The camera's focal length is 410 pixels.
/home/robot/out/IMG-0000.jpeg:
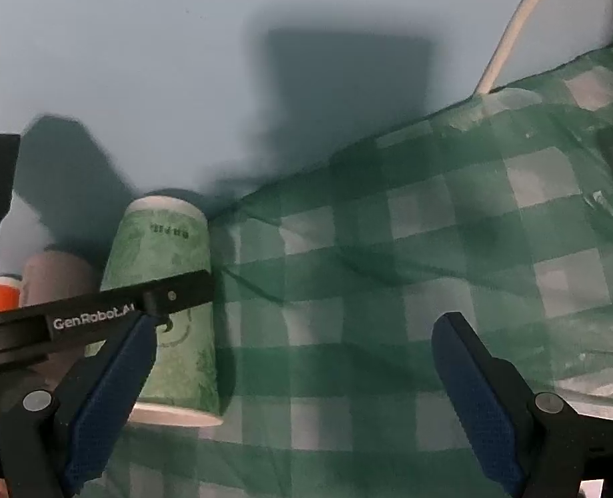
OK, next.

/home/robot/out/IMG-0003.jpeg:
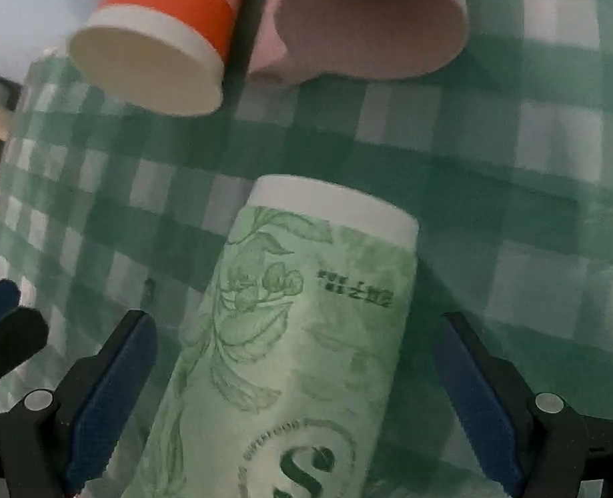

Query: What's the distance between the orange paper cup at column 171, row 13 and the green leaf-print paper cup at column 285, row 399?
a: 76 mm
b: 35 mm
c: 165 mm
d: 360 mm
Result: c
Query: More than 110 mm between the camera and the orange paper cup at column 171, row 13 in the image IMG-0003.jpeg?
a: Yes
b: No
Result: a
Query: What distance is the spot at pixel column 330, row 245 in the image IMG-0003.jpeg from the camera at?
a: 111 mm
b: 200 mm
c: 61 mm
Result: a
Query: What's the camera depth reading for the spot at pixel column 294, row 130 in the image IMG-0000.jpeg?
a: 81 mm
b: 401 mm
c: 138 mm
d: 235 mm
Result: d
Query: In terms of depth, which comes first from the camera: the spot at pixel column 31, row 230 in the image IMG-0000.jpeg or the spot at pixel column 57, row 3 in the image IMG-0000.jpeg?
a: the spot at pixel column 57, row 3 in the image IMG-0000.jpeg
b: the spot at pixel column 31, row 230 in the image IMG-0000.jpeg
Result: a
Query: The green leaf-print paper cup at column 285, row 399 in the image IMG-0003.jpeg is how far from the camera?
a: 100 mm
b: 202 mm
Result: a
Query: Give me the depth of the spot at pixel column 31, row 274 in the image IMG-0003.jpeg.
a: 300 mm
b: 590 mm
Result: a
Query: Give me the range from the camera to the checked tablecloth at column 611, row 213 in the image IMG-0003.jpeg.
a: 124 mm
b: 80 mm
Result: a
